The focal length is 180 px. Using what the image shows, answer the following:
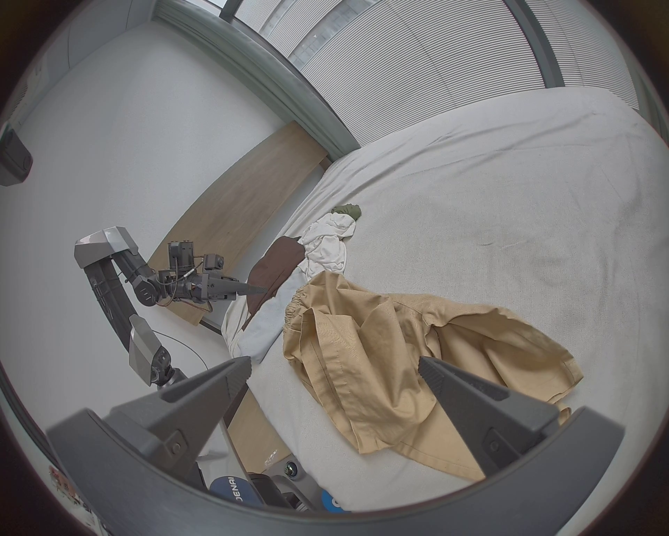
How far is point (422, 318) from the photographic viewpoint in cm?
21.2

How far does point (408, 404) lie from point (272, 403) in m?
0.32

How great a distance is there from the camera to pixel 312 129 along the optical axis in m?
1.14

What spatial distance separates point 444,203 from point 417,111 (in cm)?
99.5

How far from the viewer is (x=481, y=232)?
0.825ft

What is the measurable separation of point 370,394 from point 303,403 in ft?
0.66

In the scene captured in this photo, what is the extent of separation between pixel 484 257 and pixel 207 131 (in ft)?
4.78

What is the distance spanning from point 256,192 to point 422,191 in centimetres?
93.5

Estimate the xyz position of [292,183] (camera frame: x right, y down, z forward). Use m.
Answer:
(-0.278, -0.575, 1.131)

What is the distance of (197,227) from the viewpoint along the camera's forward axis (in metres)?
0.79

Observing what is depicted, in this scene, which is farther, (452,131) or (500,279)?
(452,131)

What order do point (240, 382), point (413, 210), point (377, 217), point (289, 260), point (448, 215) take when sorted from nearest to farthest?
1. point (240, 382)
2. point (448, 215)
3. point (413, 210)
4. point (377, 217)
5. point (289, 260)

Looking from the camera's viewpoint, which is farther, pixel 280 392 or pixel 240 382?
pixel 280 392

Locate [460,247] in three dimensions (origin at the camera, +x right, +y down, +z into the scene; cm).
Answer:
(21.6, -3.6, 26.9)

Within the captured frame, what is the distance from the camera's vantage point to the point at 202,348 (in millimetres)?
873

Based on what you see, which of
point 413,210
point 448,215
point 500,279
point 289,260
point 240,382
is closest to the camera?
point 240,382

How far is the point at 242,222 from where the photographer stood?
941mm

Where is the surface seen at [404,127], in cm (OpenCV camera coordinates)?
(46.3, -92.7, 94.7)

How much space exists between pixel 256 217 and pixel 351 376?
3.390 ft

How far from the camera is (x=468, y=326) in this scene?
166mm

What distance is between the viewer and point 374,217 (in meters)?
0.50

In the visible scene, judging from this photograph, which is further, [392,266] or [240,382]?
[392,266]

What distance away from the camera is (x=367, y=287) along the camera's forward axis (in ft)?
1.20
